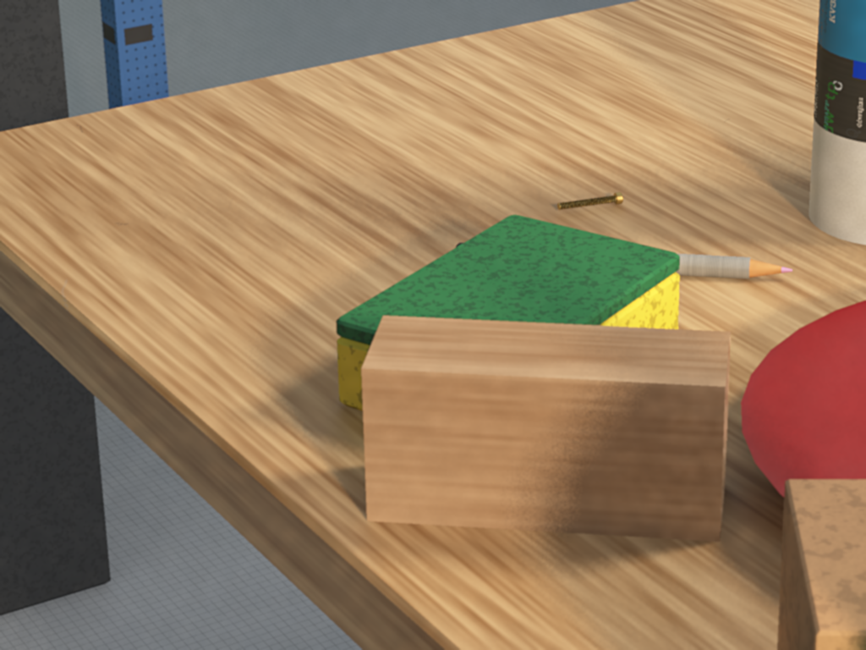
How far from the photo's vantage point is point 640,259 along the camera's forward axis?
79.6 cm

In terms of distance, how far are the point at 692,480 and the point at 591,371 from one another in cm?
4.3

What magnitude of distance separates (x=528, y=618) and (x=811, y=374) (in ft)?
0.495

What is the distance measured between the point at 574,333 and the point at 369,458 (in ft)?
0.232

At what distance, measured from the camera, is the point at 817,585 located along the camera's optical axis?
20.82 inches

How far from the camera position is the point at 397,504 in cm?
69.8

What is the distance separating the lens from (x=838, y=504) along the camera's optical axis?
0.562 metres

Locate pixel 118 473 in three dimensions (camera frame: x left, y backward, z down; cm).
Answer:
(28.3, -213.5, 13.4)

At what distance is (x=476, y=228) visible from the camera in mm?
904

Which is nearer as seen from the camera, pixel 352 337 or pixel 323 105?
pixel 352 337

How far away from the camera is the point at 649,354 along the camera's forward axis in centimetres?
68.6

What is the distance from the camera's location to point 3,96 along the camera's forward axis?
1.754 meters

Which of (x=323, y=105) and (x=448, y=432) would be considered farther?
(x=323, y=105)

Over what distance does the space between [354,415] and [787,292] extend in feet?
0.578

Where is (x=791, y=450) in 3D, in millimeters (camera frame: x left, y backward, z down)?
(-106, -704, 37)

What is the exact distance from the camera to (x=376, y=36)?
326.3 cm

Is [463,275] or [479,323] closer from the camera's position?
[479,323]
